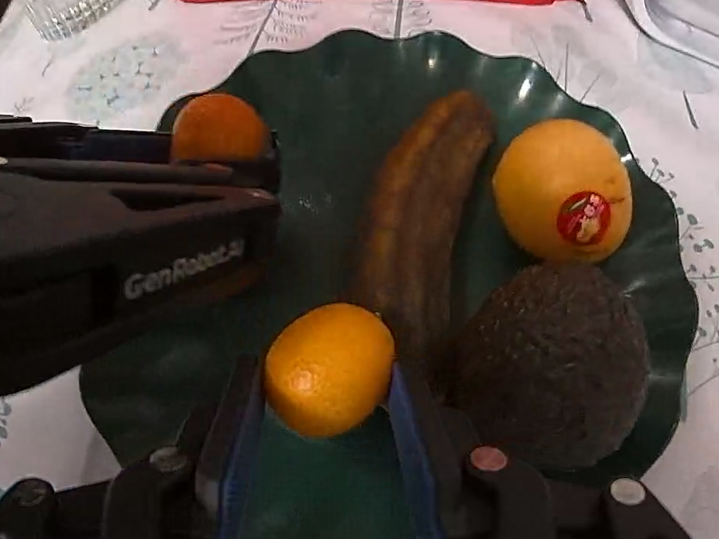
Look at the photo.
Would it be wrong to say the yellow stickered fruit @ <562, 190> is in the left half of the picture?
(A) no (B) yes
Answer: (B) yes
If a vertical line swept across the image from right to left, which would it hit last: the yellow stickered fruit @ <562, 190> or the small yellow fruit @ <330, 364>?
(A) the small yellow fruit (B) the yellow stickered fruit
Answer: (A) the small yellow fruit
